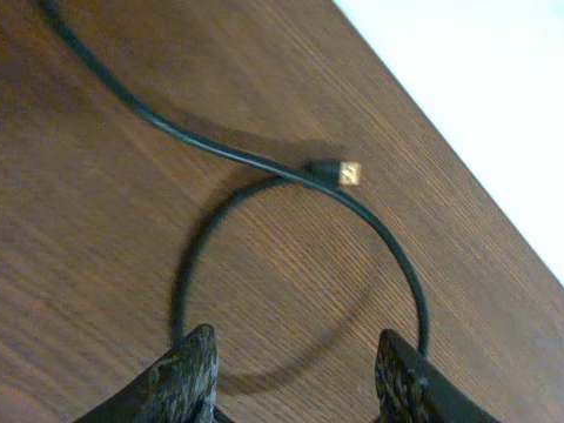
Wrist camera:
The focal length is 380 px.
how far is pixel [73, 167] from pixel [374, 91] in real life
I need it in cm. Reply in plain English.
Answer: I'd say 17.4 cm.
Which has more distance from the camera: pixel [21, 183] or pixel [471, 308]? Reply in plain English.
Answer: The farther one is pixel [471, 308].
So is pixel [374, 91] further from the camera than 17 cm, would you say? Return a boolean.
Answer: true
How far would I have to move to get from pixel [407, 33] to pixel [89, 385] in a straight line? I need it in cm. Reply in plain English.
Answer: That's roughly 24.1 cm.
